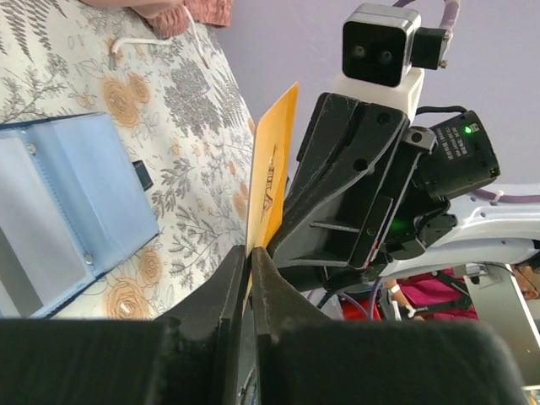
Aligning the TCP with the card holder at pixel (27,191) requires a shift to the left.
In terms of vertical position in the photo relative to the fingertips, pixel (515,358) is further down.
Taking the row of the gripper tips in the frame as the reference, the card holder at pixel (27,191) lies above it.
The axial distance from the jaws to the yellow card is 0.9 in.
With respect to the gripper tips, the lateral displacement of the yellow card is 0.4 in right.
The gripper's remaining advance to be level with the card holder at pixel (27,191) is 1.8 in.
